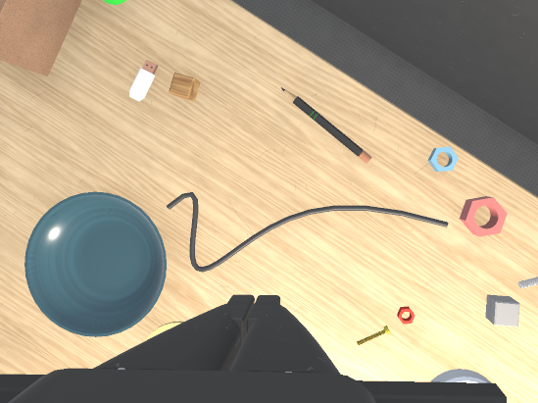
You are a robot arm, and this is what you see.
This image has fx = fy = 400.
Aligning the TCP with the block at pixel [184, 86] requires a shift to the left.
Aligning the TCP with the nut at pixel [451, 157] requires a shift to the right.
Aligning the TCP with the bolt at pixel [374, 335] requires a shift to the right.
Aligning the TCP with the spot at pixel [36, 253] requires a shift to the left.
Aligning the TCP with the bowl at pixel [95, 264] requires a shift to the left.
Aligning the TCP with the nut at pixel [407, 320] requires a shift to the right.
As shown by the wrist cam, the gripper reaches the block at pixel [184, 86] in aim by moving up.
